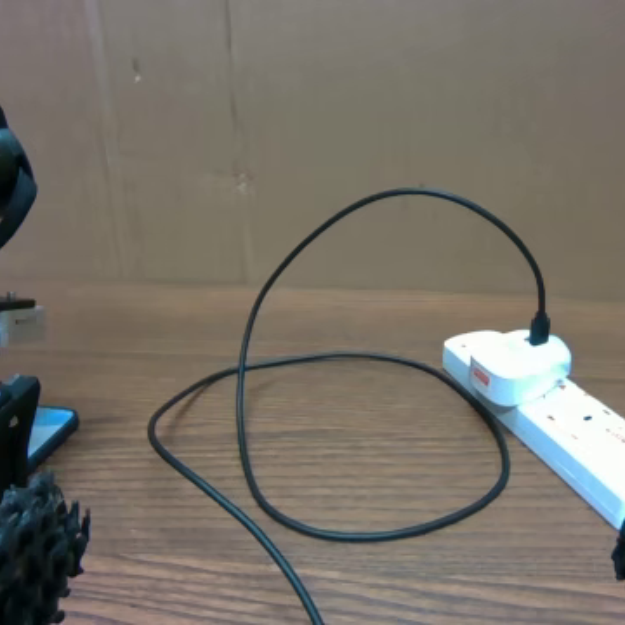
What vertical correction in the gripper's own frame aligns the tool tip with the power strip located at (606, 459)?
6.0in down
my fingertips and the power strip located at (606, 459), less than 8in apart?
no
